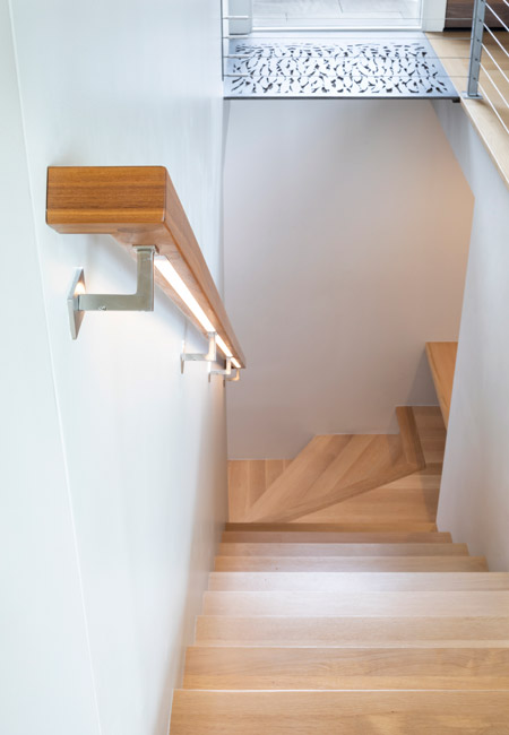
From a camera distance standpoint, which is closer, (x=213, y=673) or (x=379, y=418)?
(x=213, y=673)

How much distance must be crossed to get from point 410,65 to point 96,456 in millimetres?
4211

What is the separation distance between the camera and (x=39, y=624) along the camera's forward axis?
105 cm

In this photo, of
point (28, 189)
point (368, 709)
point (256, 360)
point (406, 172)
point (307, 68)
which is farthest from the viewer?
point (256, 360)

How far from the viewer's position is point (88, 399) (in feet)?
3.50

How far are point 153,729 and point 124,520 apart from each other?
731 mm

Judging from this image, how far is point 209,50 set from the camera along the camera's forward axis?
3.50 m

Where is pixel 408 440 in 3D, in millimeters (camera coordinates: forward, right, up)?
(6828, 1437, -679)

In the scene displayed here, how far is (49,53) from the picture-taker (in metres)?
0.87

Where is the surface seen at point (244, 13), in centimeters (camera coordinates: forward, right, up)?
(503, -7, 243)

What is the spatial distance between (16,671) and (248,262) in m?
5.29

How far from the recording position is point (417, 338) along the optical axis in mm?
6660

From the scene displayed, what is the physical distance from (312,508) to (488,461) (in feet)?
9.37

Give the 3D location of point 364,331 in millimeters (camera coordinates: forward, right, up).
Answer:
(6648, 999, 323)

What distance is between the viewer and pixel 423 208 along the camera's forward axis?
233 inches

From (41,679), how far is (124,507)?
338 mm

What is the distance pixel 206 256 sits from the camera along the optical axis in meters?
3.47

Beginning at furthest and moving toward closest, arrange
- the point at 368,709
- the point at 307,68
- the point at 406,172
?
1. the point at 406,172
2. the point at 307,68
3. the point at 368,709

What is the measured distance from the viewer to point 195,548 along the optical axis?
2.74 metres

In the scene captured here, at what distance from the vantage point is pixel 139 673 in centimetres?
157

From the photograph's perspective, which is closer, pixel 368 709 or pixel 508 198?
pixel 368 709

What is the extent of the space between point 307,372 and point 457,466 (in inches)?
108

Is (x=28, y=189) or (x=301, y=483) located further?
(x=301, y=483)
